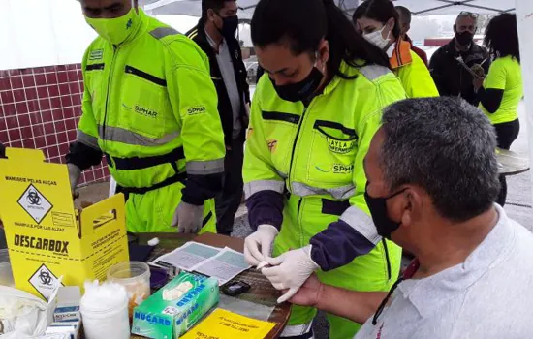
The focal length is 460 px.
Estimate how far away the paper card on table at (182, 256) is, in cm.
163.0
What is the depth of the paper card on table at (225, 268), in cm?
156.1
